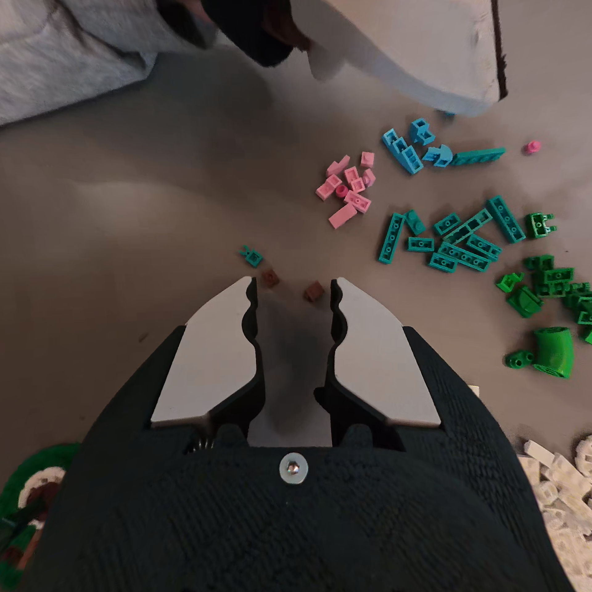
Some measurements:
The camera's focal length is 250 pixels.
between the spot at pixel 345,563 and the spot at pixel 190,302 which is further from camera Looks like the spot at pixel 190,302.
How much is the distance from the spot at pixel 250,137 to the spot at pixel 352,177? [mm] approx 73 millimeters
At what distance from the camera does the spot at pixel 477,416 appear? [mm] About 64 millimeters.
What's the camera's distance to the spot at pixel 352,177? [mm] Roughly 162 millimeters from the viewpoint.
